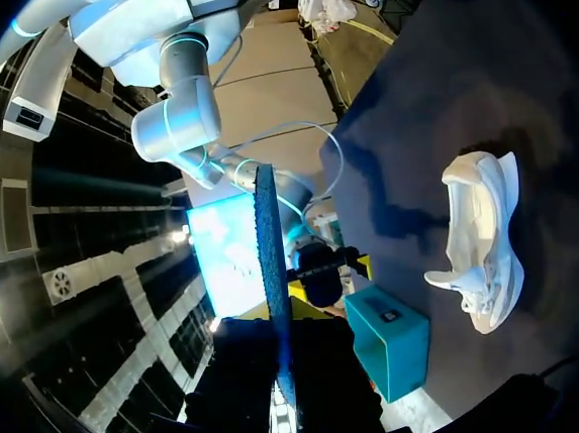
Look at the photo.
Q: The insole @ (269, 261) or the spot at pixel (157, 326): which one is nearer the camera?
A: The insole @ (269, 261).
Q: The spot at pixel (212, 62) or the spot at pixel (322, 224): which one is nearer the camera?
A: The spot at pixel (212, 62).
Q: The spot at pixel (236, 99) or the spot at pixel (163, 220): which one is nearer the camera?
A: The spot at pixel (236, 99).
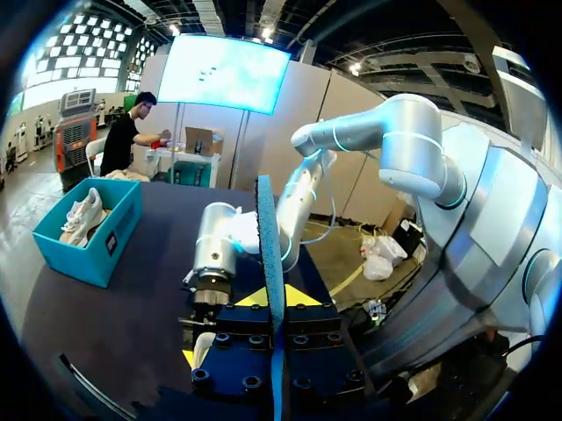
Q: The spot at pixel (279, 313) or the spot at pixel (365, 287): which one is nearer the camera?
A: The spot at pixel (279, 313).
Q: The spot at pixel (256, 170) or the spot at pixel (246, 266): which one is nearer the camera?
A: The spot at pixel (246, 266).
Q: The spot at pixel (320, 206) or the spot at pixel (248, 152): which one is nearer the camera?
A: The spot at pixel (248, 152).
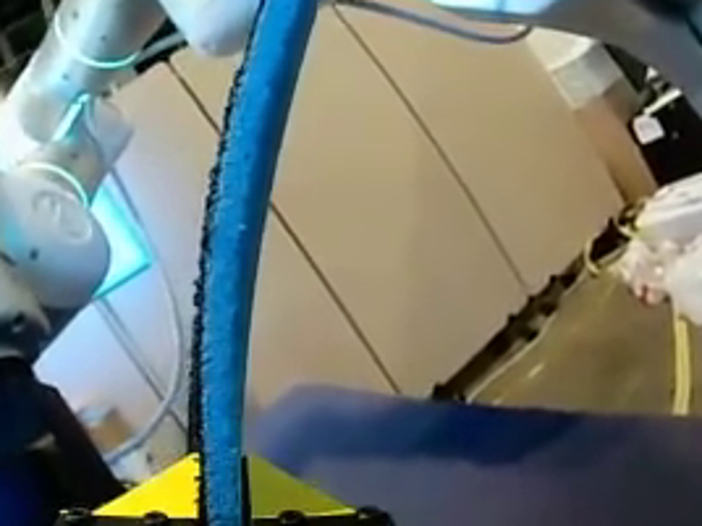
Q: The spot at pixel (402, 480) or the spot at pixel (255, 338): which one is nearer the camera?
A: The spot at pixel (402, 480).
Q: The spot at pixel (323, 480) or the spot at pixel (498, 488): which one is nearer the camera?
A: The spot at pixel (498, 488).
Q: The spot at pixel (666, 129) or the spot at pixel (498, 351): which one is nearer the camera?
A: The spot at pixel (666, 129).
